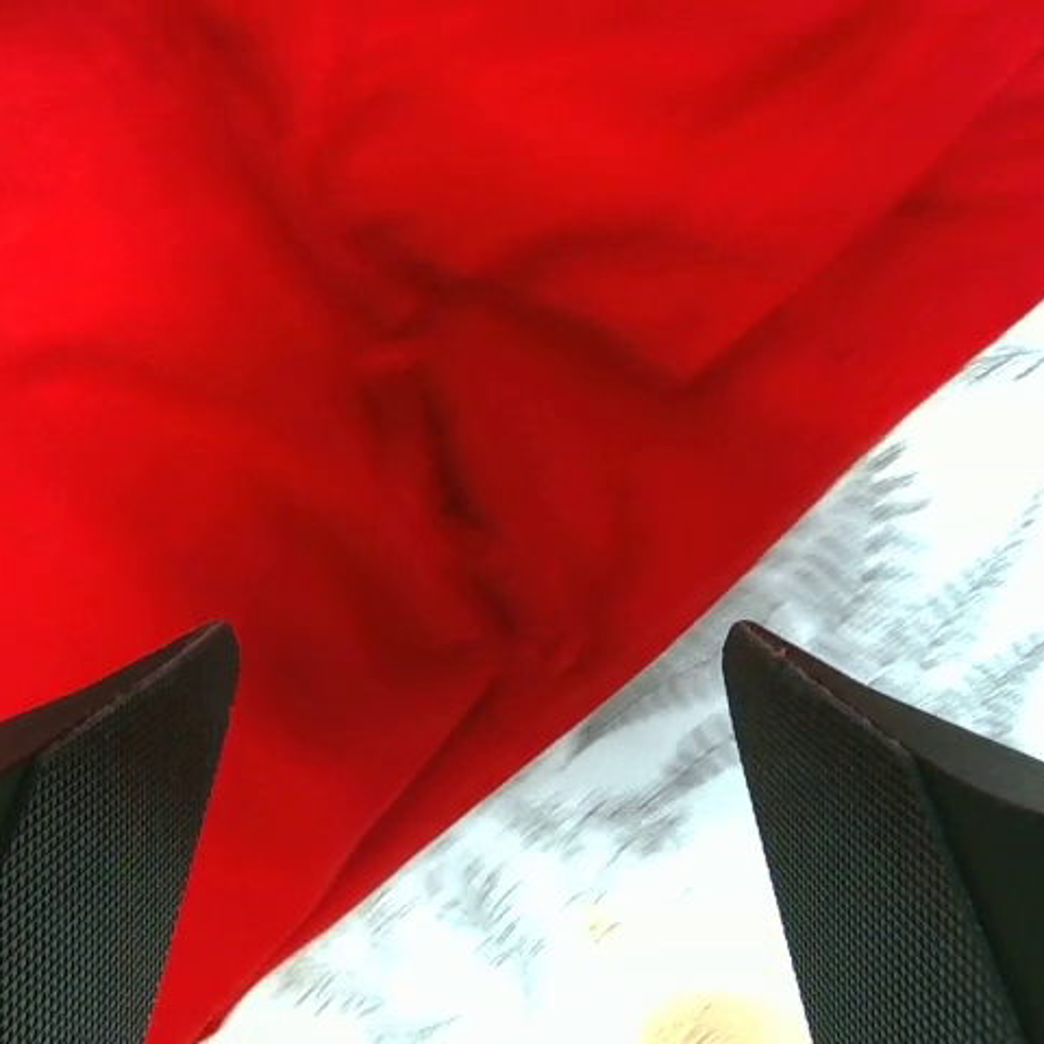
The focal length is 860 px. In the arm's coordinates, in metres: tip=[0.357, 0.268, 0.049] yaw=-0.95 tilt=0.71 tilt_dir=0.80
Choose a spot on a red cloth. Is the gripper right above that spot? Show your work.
Red cloth: pixel (414, 338)
Where the gripper would land: (499, 602)
Error right in the picture: about -0.016 m
Error up in the picture: about 0.052 m
Picture right, in the arm's axes = (cos(yaw), sin(yaw)) = (cos(-0.95), sin(-0.95)) = (0.582, -0.813)
Picture up, in the arm's axes = (-sin(yaw), cos(yaw)) = (0.813, 0.582)
Move = error right * picture right + error up * picture up = -0.016 * (0.582, -0.813) + 0.052 * (0.813, 0.582) = (0.033, 0.043) m
Target = tip + move = (0.357, 0.268) + (0.033, 0.043) = (0.390, 0.311) m
Length of the move = sqrt(0.033^2 + 0.043^2) = 0.054 m
Lined up (within 0.02 m)? 0.054 >= 0.02, so no
